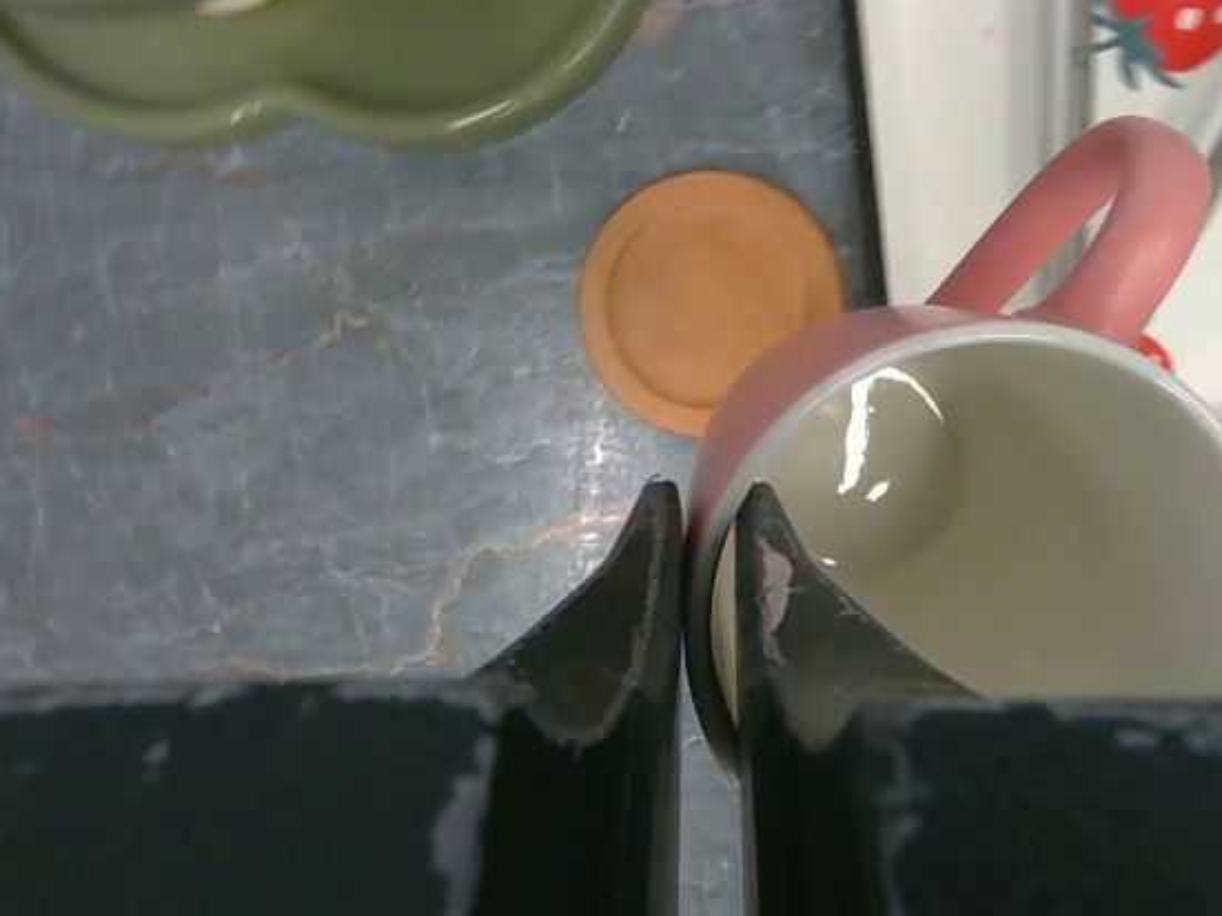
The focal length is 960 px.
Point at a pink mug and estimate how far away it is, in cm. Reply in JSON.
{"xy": [1012, 482], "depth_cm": 18.6}
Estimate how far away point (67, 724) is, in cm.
3.3
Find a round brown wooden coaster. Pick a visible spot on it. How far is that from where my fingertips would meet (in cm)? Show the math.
Where the fingertips would meet: at (712, 506), depth ≈ 14.9 cm
Round brown wooden coaster: at (713, 273), depth ≈ 32.7 cm
Ahead = object depth - fingertip depth = 32.7 - 14.9 = 17.8 cm
Right of the fingertips ≈ -0.2 cm
Down from the fingertips ≈ -5.7 cm
Distance = sqrt(ahead^2 + right^2 + down^2) = sqrt(17.8^2 + (-0.2)^2 + (-5.7)^2) = 18.7 cm
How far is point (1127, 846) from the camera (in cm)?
3.1
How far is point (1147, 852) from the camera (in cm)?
3.0
